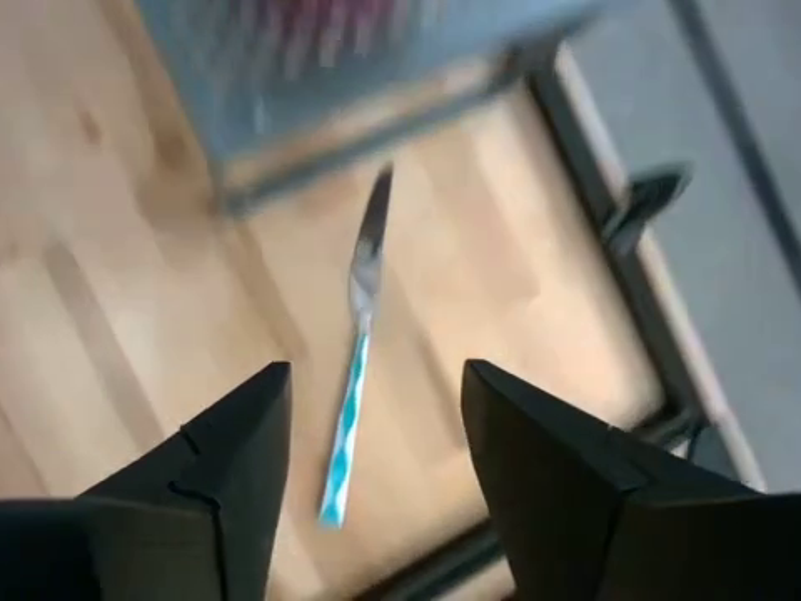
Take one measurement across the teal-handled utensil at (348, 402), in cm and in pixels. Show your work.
True size ≈ 22.2 cm
Opposite edges: (333, 527), (377, 177)
Size in pixels = √((377 − 333)² + (527 − 177)²) = 353 px
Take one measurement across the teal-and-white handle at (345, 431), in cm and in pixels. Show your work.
True size ≈ 12.5 cm
Opposite edges: (330, 527), (363, 326)
Size in pixels = √((363 − 330)² + (527 − 326)²) = 204 px
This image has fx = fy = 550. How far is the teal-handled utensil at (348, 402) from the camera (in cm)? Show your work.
Depth = focal length × true size ÷ size in pixels = 550 × 22.2 ÷ 353 = 34.6 cm
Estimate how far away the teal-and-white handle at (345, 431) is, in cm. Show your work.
Depth = focal length × true size ÷ size in pixels = 550 × 12.5 ÷ 204 = 33.7 cm
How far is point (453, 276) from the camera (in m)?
0.36
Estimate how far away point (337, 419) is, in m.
0.35
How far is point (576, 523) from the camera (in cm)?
6.7
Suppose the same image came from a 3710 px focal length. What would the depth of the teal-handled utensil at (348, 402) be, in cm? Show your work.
Depth = focal length × true size ÷ size in pixels = 3710 × 22.2 ÷ 353 = 233.3 cm
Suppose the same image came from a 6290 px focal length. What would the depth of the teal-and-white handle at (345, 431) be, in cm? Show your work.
Depth = focal length × true size ÷ size in pixels = 6290 × 12.5 ÷ 204 = 385.4 cm
